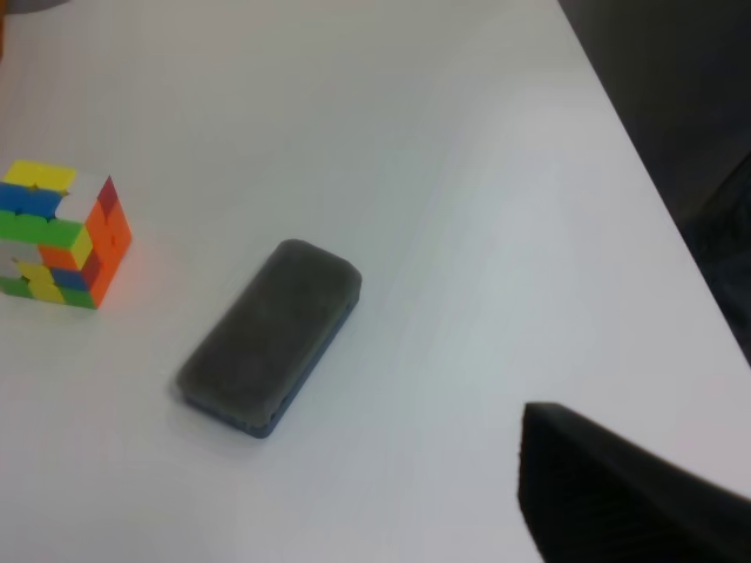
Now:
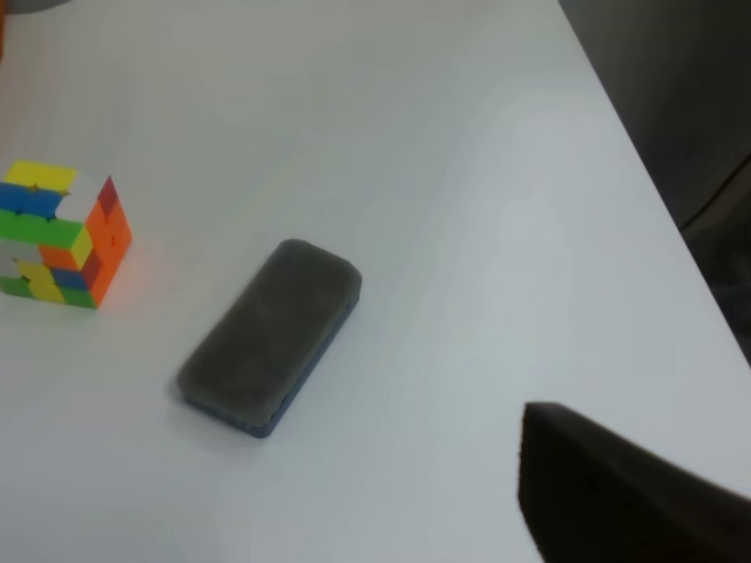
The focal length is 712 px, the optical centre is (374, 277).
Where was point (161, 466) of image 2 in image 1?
[186, 449]
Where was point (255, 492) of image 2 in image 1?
[280, 478]
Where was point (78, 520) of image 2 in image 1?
[99, 499]
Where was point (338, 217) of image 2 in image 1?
[370, 217]
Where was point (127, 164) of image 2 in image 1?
[165, 165]
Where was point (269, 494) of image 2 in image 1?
[294, 480]
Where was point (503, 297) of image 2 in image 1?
[537, 297]
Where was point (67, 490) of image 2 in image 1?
[90, 469]
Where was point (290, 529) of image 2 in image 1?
[315, 516]
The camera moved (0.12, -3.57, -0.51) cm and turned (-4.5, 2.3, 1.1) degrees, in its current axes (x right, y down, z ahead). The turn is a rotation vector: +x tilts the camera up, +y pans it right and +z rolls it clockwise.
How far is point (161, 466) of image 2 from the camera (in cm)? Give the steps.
Same point in image 1: (186, 449)
Lens distortion: small
Without the rotation = (186, 449) rotated by (4.5, -2.3, -1.1) degrees = (161, 396)
Disparity in y = 396 - 466 = -70 px
Pixels from centre = 396 - 277 = 119 px
Depth = (focal length × move down - pixels from centre × move ahead) / disparity = (712 × (-3.57) - 119 × (-0.51)) / (-70) = (-2541.84 - (-60.69)) / (-70) = -2481.15 / (-70) = 35.4 cm
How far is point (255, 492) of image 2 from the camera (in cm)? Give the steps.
Same point in image 1: (280, 478)
Lens distortion: small
Without the rotation = (280, 478) rotated by (4.5, -2.3, -1.1) degrees = (256, 422)
Disparity in y = 422 - 492 = -70 px
Pixels from centre = 422 - 277 = 145 px
Depth = (focal length × move down - pixels from centre × move ahead) / disparity = (712 × (-3.57) - 145 × (-0.51)) / (-70) = (-2541.84 - (-73.95)) / (-70) = -2467.89 / (-70) = 35.3 cm
